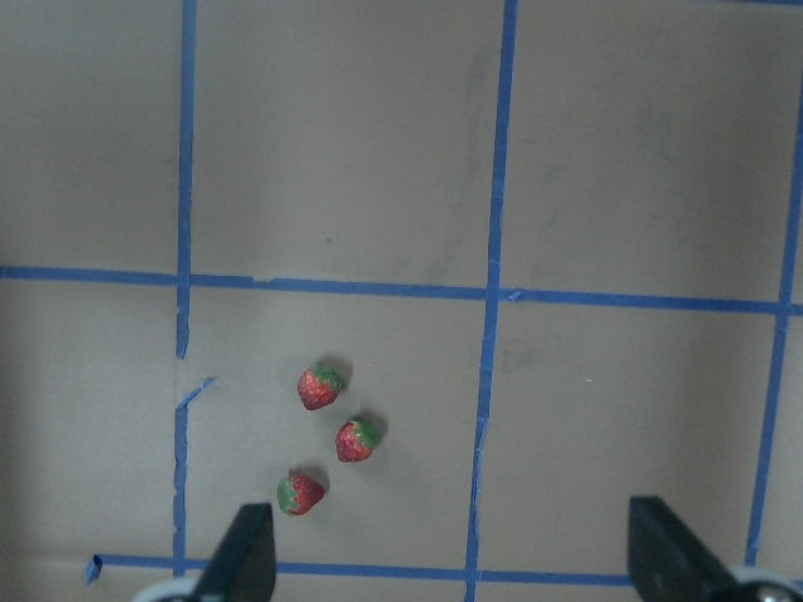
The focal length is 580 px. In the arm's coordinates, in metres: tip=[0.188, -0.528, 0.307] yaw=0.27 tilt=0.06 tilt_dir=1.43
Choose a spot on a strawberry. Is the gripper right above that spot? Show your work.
Strawberry: pixel (319, 388)
Spot straight below the gripper: (413, 357)
Error right in the image: about -0.073 m
Error up in the image: about -0.018 m
Image right, in the arm's axes = (cos(yaw), sin(yaw)) = (cos(0.27), sin(0.27)) = (0.964, 0.267)
Image up, in the arm's axes = (-sin(yaw), cos(yaw)) = (-0.267, 0.964)
Move = error right * image right + error up * image up = -0.073 * (0.964, 0.267) + (-0.018) * (-0.267, 0.964) = (-0.066, -0.037) m
Target = tip + move = (0.188, -0.528) + (-0.066, -0.037) = (0.122, -0.565) m
Distance to move = sqrt((-0.066)^2 + (-0.037)^2) = 0.076 m
Lined up (within 0.02 m)? 0.076 >= 0.02, so no
